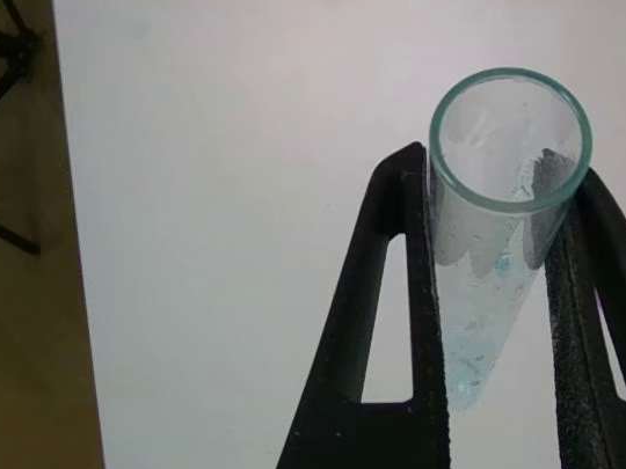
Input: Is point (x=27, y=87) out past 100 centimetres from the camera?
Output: yes
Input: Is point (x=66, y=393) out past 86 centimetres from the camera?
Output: yes
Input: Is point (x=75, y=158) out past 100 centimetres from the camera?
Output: no
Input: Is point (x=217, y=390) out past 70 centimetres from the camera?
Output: no
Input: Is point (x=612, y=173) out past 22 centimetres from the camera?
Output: yes
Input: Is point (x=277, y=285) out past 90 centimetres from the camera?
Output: no
